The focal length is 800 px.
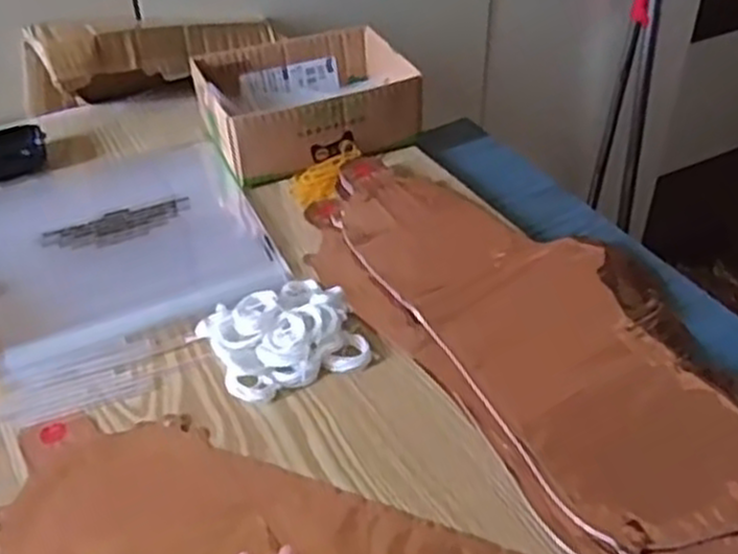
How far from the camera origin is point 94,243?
662 millimetres

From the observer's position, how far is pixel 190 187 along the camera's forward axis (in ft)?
2.368

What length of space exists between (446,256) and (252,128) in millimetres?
201

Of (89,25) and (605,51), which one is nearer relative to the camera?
(89,25)

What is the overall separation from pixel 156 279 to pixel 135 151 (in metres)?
0.202

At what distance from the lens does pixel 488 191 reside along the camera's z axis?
0.735 metres

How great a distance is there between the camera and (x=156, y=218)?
26.72 inches

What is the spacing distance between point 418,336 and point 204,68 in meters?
0.362

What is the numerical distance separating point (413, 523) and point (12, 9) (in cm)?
60.2

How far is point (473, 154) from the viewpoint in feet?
2.509

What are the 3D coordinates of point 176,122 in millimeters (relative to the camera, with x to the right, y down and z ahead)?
(-191, -155, 809)

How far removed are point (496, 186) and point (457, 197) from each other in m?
0.068

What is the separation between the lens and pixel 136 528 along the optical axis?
1.574 ft

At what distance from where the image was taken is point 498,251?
635mm

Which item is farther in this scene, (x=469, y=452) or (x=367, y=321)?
(x=367, y=321)

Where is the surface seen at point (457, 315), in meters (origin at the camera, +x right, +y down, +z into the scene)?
(0.066, 0.027, 0.591)

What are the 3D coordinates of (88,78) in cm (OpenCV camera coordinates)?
(-26.4, -18.9, 77.2)

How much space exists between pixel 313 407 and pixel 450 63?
676mm

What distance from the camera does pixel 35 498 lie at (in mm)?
492

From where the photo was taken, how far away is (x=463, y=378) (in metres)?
0.544

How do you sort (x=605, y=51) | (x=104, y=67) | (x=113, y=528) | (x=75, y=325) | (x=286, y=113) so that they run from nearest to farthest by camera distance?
(x=113, y=528)
(x=75, y=325)
(x=286, y=113)
(x=104, y=67)
(x=605, y=51)

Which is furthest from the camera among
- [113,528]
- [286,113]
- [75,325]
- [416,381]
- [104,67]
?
[104,67]
